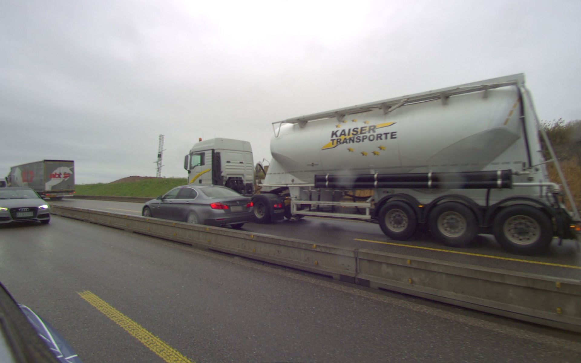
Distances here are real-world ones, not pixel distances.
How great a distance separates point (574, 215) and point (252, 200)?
6793mm

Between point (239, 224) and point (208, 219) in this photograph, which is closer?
point (239, 224)

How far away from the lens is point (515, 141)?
6362 mm

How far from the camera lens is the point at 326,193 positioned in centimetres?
983

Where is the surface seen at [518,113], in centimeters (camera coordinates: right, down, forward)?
(484, -136, 630)

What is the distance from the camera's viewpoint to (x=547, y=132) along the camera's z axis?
603 centimetres

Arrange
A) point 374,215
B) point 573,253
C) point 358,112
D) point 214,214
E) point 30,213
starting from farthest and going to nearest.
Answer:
point 30,213 > point 374,215 > point 358,112 > point 214,214 > point 573,253

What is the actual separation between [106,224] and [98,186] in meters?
50.4

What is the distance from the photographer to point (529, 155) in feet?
20.7

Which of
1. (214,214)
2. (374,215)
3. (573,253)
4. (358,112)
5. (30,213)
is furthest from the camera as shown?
(30,213)

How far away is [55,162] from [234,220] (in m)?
30.4

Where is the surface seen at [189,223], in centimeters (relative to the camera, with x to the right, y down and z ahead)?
(-288, 126, 904)

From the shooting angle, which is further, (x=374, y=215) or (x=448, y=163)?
(x=374, y=215)

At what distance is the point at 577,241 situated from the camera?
19.6 ft

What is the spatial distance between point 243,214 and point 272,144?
691 centimetres

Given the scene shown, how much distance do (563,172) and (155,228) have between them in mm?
9712

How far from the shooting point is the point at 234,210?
25.6 feet

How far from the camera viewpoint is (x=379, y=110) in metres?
8.56

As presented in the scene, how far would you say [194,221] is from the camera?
348 inches

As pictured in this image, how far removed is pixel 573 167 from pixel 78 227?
1405cm

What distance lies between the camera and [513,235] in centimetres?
643

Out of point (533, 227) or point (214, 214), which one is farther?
point (214, 214)

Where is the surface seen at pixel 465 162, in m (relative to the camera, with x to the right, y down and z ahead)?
(4.17, -0.39, 7.00)
